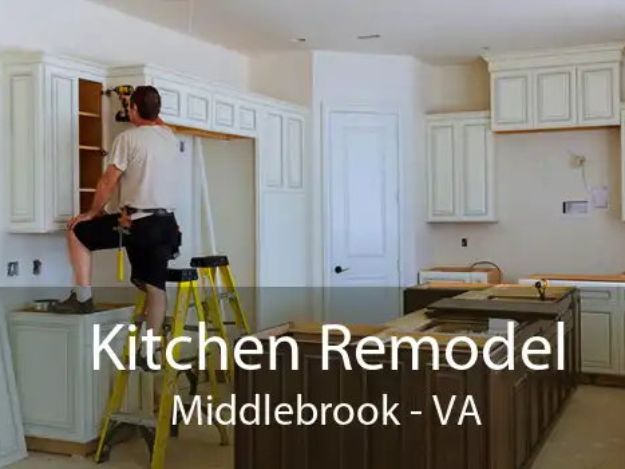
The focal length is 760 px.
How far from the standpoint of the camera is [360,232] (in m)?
6.72

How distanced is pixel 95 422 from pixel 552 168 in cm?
459

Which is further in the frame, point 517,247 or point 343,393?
point 517,247

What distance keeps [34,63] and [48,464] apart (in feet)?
7.29

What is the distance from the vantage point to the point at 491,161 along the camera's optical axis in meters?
6.84

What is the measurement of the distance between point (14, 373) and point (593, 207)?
4961mm

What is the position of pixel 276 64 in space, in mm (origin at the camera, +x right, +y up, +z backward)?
(-318, 1494, -6702)

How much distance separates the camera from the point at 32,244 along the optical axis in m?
4.64

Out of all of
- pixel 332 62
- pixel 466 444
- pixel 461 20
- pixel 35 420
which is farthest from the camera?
pixel 332 62

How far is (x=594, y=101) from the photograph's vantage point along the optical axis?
20.7 ft

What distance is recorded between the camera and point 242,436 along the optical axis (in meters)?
3.28

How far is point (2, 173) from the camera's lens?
14.5ft

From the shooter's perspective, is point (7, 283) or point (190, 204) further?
point (190, 204)

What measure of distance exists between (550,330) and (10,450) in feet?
10.0

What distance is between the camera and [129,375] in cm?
434

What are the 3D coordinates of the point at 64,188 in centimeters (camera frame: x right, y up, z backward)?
(-145, 27, -445)

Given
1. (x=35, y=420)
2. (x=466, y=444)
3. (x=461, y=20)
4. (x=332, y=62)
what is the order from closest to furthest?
1. (x=466, y=444)
2. (x=35, y=420)
3. (x=461, y=20)
4. (x=332, y=62)

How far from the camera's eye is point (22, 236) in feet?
15.0

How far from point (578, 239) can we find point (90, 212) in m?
4.50

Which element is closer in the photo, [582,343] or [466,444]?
[466,444]

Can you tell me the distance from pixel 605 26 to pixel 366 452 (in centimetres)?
413

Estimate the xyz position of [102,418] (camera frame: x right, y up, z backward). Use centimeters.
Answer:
(-119, -104, -432)

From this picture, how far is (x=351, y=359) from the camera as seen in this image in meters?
3.14
